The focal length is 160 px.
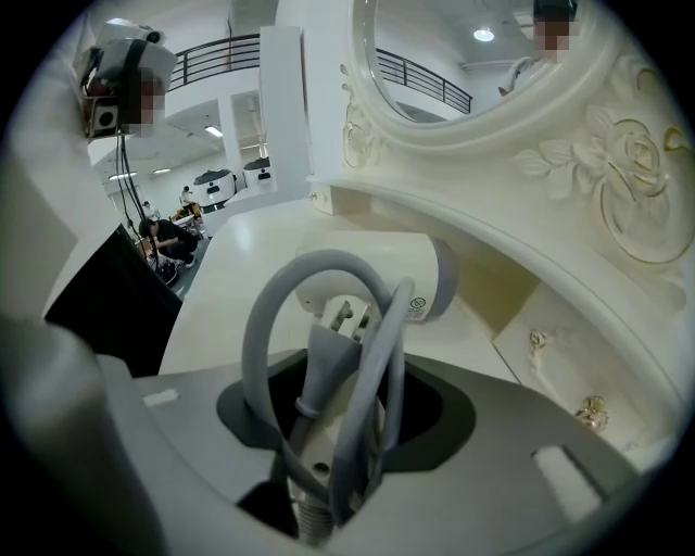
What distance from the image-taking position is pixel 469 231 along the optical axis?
0.330 ft

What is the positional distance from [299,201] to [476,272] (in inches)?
23.92

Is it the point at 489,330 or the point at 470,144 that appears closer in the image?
the point at 489,330

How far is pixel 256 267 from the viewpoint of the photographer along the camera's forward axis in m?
0.227

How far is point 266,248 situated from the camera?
0.279m

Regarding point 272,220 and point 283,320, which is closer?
point 283,320

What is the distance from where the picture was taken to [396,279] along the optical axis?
111 millimetres

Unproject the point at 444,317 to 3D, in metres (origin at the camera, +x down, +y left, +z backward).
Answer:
(0.041, -0.093, -0.142)

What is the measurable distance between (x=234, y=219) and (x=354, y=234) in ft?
1.808

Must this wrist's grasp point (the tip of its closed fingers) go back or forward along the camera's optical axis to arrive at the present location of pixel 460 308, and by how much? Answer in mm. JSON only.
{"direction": "forward", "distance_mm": 42}

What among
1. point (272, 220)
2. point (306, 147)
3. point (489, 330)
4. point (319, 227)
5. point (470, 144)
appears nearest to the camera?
point (489, 330)

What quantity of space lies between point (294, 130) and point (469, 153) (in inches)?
44.49

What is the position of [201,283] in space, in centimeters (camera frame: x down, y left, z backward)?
(1.4, 21.9, -19.7)

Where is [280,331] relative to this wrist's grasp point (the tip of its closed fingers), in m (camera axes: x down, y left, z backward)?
(-0.003, 0.052, -0.027)

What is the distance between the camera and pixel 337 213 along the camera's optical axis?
400mm

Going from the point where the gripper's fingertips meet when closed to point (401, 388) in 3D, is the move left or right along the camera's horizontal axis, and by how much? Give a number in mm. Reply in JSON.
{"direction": "right", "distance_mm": 33}

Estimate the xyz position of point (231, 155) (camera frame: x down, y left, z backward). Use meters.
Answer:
(-1.993, 1.937, -2.040)

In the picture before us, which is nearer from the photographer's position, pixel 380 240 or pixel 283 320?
pixel 380 240

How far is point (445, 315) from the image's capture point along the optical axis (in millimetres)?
144

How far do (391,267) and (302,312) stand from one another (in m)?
0.095

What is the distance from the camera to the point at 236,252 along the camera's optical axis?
0.273 meters

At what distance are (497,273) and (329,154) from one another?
79.9 cm

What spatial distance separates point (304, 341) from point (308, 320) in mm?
23

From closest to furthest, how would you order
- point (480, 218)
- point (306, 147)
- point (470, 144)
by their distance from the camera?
point (480, 218)
point (470, 144)
point (306, 147)

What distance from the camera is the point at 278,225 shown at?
0.378 m

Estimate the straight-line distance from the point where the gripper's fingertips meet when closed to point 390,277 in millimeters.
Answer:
64

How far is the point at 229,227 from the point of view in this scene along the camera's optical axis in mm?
410
